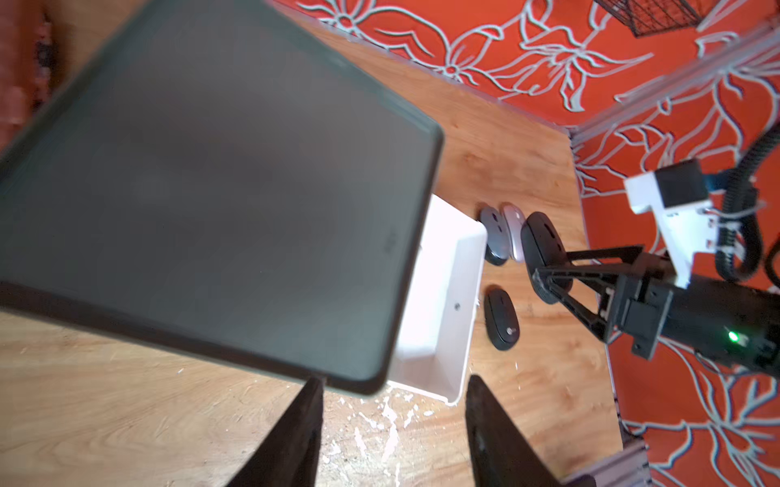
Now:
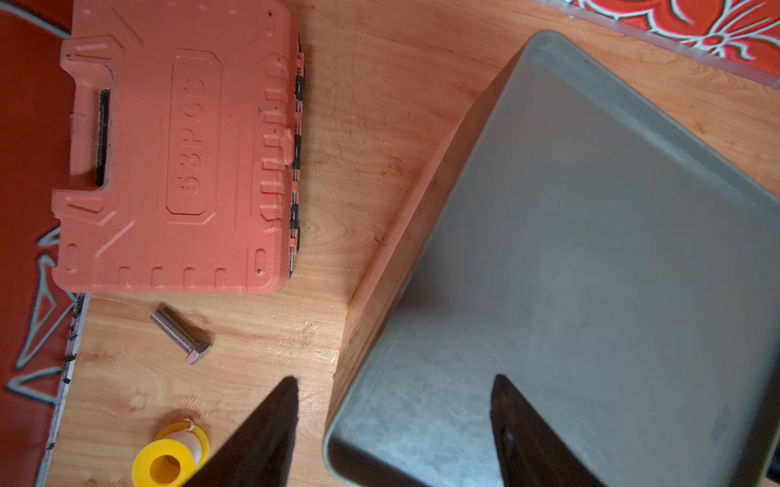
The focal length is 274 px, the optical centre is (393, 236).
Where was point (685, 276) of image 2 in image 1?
[347, 142]
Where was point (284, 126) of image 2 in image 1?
[11, 80]
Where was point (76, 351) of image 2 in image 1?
out of view
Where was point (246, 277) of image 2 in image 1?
out of view
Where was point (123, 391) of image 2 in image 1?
out of view
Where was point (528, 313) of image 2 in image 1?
[206, 157]
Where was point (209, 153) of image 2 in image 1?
out of view
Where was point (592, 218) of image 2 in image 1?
[262, 94]
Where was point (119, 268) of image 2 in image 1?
out of view
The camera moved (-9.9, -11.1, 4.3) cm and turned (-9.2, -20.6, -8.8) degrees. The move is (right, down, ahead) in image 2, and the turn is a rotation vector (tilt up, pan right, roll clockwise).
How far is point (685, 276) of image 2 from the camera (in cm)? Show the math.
In image 1: (347, 142)
Lens distortion: small
Without the rotation = (347, 142) rotated by (9.2, 20.6, 8.8) degrees = (467, 89)
Disparity in x = 467 - 685 = -218 px
Pixels from centre = 467 - 393 = 74 px
Depth = (focal length · move right - pixels from centre · move ahead) / disparity = (274 · (-9.9) - 74 · 4.3) / (-218) = (-2712.6 - 318.2) / (-218) = -3030.8 / (-218) = 13.9 cm
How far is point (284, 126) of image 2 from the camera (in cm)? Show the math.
In image 1: (11, 80)
Lens distortion: small, but non-square pixels can throw off triangulation
Depth ≈ 25.9 cm
